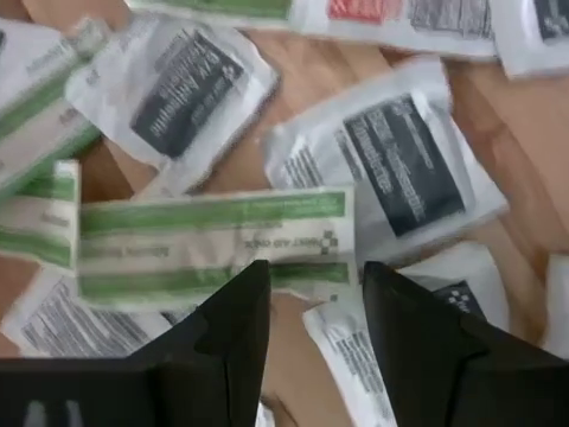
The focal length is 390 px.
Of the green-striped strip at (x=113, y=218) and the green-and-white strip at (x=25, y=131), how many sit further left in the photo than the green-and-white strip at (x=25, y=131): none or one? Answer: none
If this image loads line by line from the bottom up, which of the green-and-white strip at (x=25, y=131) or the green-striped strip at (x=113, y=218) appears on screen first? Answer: the green-striped strip
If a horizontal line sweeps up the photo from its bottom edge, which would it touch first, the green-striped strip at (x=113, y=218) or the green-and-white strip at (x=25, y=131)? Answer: the green-striped strip
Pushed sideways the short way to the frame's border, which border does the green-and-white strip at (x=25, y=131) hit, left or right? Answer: left
